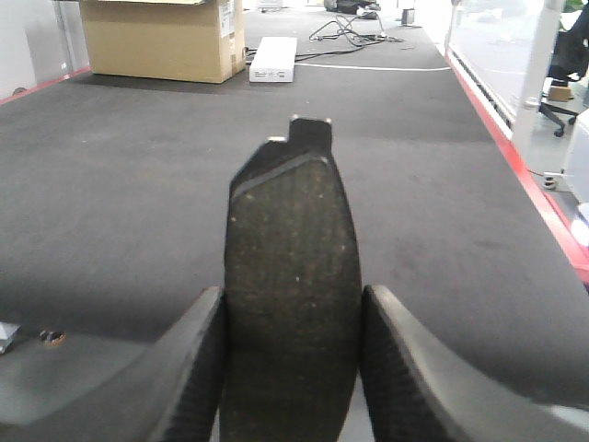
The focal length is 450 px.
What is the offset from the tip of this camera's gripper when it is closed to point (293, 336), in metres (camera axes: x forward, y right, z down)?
(-0.002, 0.000, 0.003)

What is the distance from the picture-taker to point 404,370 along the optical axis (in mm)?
82

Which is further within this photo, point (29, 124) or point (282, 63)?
point (282, 63)

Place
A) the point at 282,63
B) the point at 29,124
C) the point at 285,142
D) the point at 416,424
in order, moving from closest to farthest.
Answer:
the point at 416,424, the point at 285,142, the point at 29,124, the point at 282,63

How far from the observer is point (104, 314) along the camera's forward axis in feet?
1.855

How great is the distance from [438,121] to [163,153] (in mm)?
662

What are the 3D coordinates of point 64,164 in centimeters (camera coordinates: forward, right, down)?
(87.6, -43.5, -8.2)

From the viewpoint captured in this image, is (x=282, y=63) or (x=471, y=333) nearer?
(x=471, y=333)

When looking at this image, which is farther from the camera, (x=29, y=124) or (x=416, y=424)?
(x=29, y=124)

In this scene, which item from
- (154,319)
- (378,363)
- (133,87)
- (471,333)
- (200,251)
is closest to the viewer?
(378,363)

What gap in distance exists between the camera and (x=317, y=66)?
166.2cm

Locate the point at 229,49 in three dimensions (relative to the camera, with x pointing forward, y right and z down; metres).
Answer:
(1.449, -0.201, -0.502)

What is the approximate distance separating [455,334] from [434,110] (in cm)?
82.4

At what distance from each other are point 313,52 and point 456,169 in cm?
119.8

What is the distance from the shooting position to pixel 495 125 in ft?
3.603

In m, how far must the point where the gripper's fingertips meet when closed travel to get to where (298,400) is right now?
0.022

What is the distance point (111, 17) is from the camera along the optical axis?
1.391m

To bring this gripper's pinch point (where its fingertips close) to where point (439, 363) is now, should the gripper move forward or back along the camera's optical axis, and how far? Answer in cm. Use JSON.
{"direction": "back", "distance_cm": 3.8}

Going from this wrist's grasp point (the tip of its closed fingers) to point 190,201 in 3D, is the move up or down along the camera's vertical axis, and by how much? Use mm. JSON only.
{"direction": "up", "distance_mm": 40}

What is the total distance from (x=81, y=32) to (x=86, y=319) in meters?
1.356

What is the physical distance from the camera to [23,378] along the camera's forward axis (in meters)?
1.193

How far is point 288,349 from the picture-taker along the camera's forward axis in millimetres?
119

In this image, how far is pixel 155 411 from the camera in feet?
0.220

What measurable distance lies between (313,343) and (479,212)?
26.47 inches

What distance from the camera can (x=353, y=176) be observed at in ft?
2.758

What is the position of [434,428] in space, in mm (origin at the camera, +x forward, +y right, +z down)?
(67, 21, 32)

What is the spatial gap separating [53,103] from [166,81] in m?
0.350
